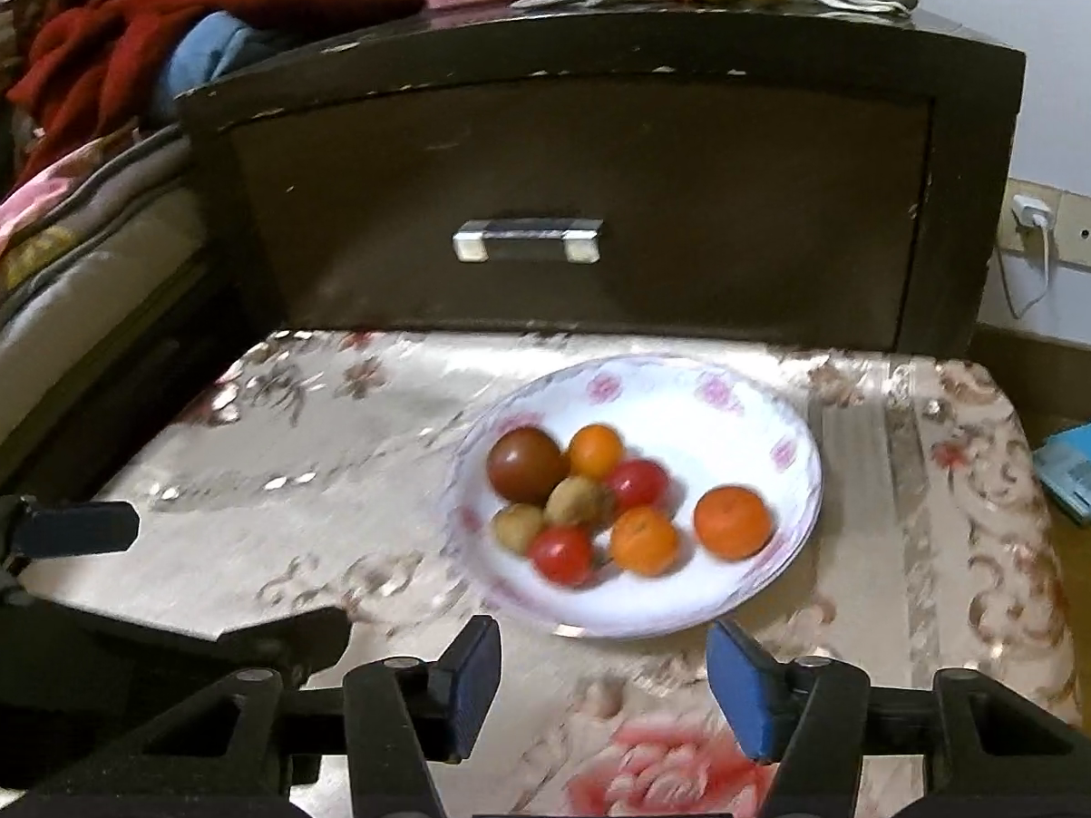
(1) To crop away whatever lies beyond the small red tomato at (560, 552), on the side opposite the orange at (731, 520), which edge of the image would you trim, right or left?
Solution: Left.
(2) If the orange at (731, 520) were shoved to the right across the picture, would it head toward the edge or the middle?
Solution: The edge.
